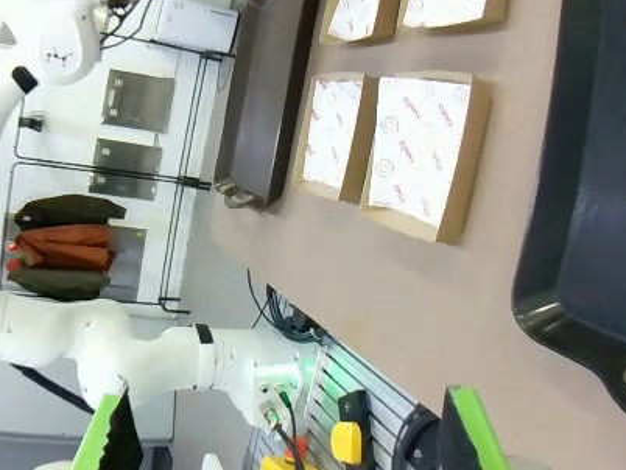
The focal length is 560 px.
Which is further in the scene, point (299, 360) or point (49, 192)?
point (49, 192)

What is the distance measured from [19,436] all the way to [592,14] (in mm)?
4452

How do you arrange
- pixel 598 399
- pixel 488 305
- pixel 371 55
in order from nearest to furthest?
pixel 598 399 < pixel 488 305 < pixel 371 55

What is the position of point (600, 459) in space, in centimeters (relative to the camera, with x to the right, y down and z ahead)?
(19.2, 14.6, 32.0)

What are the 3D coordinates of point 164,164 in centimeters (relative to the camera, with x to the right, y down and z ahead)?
(-109.0, -52.6, 404.2)

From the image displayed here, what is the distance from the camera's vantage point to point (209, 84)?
4.070m

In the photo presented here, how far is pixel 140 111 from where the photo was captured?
12.762ft

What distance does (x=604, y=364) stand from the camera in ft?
1.017

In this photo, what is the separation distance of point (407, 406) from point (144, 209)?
11.855 feet

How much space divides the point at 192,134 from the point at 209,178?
0.354m

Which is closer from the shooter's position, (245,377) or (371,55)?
(371,55)

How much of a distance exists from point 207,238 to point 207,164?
0.619m

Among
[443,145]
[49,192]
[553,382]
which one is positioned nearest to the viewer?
[553,382]

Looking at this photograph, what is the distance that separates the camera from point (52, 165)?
3.683 metres

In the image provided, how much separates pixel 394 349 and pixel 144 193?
3750 millimetres

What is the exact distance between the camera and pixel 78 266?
12.308 feet

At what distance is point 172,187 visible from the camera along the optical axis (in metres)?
4.111

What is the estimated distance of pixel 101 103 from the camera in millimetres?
3757

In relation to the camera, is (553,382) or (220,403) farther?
(220,403)

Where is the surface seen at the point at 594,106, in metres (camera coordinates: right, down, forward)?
(0.197, -0.090, 0.355)

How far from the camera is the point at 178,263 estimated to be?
13.894 ft

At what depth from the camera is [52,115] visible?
142.53 inches

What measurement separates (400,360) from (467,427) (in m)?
0.430
